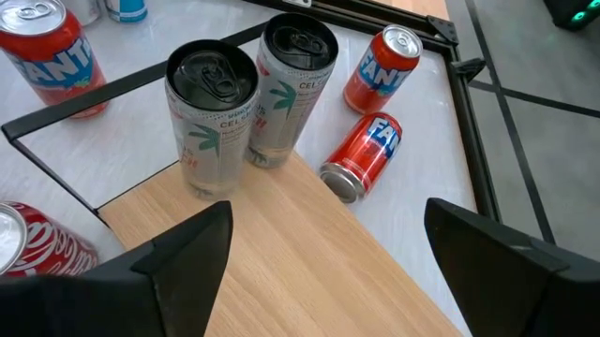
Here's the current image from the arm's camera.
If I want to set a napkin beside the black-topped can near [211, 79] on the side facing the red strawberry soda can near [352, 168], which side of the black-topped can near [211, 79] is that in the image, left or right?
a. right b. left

a

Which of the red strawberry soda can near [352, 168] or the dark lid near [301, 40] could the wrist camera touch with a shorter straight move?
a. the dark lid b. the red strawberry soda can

a

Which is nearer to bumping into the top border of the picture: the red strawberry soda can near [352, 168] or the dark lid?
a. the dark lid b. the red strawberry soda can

a

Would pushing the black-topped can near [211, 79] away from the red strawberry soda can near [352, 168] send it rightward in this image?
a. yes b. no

b

